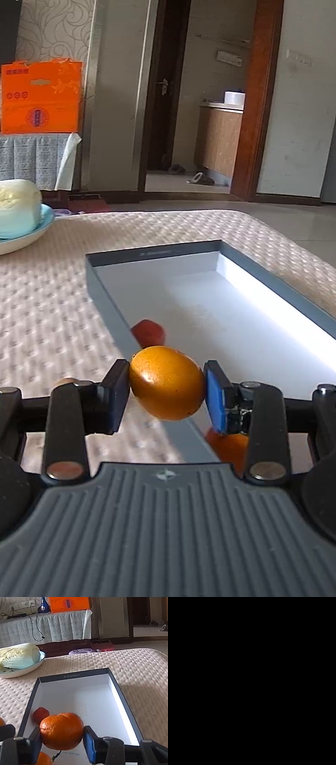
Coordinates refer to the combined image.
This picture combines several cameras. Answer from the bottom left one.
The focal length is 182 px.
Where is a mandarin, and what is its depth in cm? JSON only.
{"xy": [61, 730], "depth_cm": 12.7}
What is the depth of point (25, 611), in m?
2.133
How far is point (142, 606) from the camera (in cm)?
300.3
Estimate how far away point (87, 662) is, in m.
0.577
